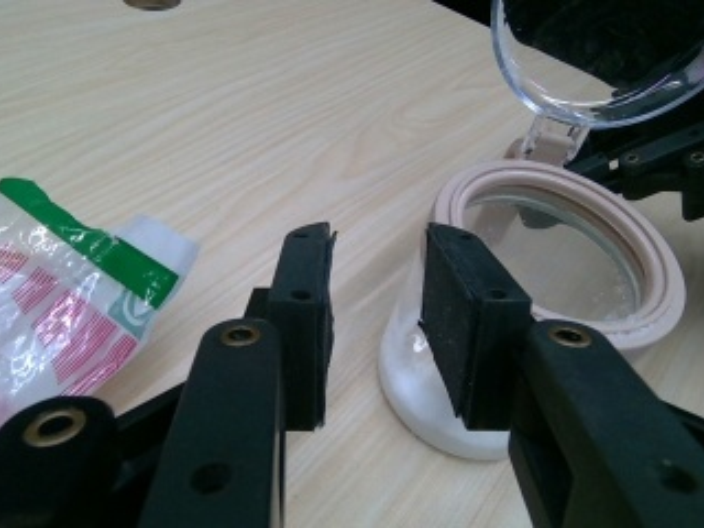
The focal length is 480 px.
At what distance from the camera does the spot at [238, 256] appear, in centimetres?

It's 24.5 centimetres away.

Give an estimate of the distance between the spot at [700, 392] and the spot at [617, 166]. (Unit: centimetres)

It's about 12.3 centimetres.

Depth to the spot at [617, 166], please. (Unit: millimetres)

About 208 millimetres from the camera.

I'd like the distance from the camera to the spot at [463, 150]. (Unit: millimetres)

It's 340 millimetres away.

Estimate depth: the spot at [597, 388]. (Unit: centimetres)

Somewhere near 6.2 centimetres.

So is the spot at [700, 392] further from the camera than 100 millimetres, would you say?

yep

